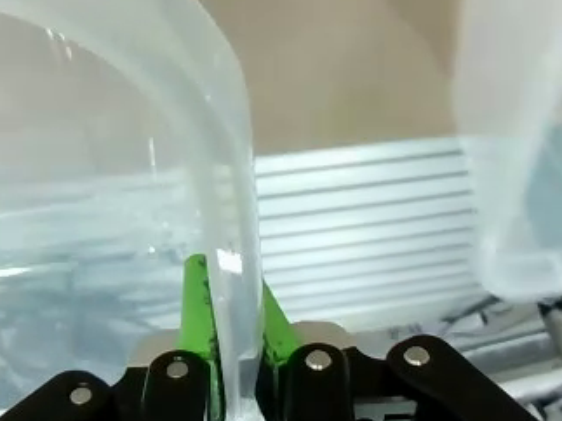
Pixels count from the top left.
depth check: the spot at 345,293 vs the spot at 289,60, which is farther That's the spot at 345,293.
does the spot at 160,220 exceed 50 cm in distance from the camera No.
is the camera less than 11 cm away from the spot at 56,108 No.
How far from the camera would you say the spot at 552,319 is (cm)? It's 81.7 cm away.
